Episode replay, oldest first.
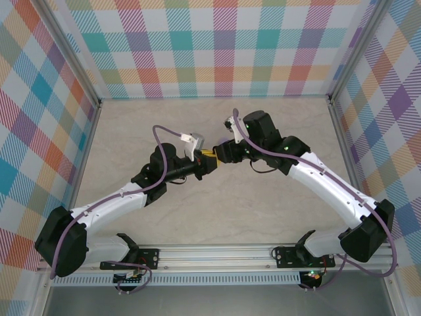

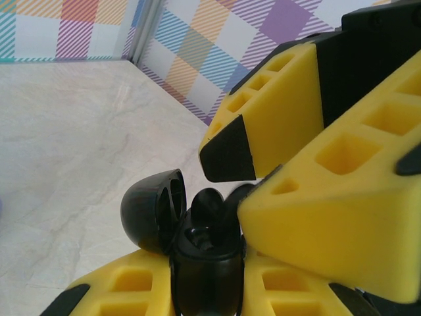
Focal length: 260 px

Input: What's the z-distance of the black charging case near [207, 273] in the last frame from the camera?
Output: It's roughly 6.5 cm from the lens.
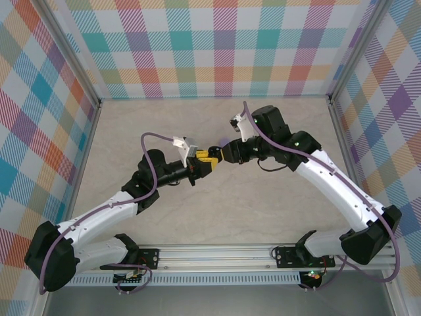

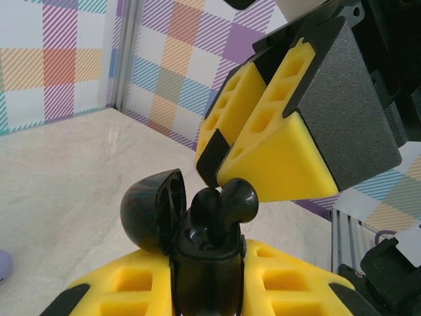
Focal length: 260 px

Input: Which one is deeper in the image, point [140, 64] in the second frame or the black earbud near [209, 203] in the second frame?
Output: Point [140, 64] in the second frame.
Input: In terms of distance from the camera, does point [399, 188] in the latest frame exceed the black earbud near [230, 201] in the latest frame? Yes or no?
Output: Yes
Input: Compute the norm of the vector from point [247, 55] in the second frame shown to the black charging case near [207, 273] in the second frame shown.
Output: About 67.4 cm.
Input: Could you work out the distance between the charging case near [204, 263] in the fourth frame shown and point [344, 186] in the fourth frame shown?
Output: Roughly 5.7 cm in a straight line.
